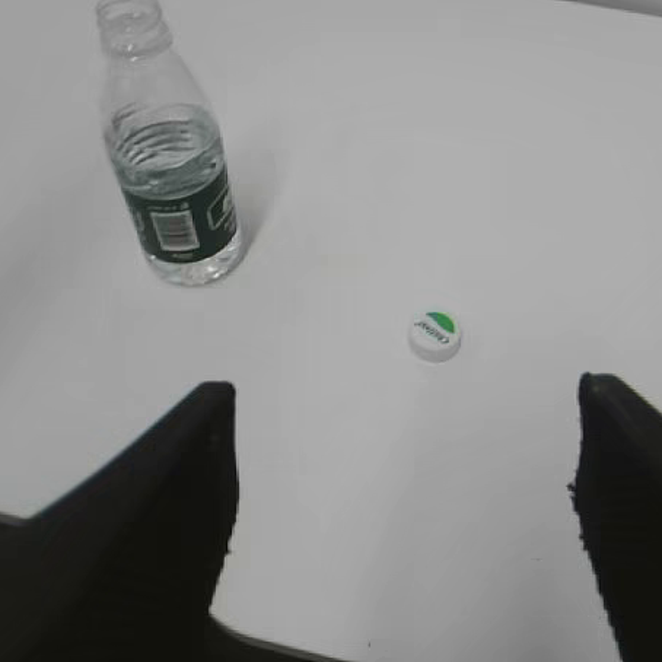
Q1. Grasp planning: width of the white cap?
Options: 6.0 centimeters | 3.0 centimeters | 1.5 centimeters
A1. 3.0 centimeters

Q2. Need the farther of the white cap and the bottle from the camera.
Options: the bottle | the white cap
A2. the white cap

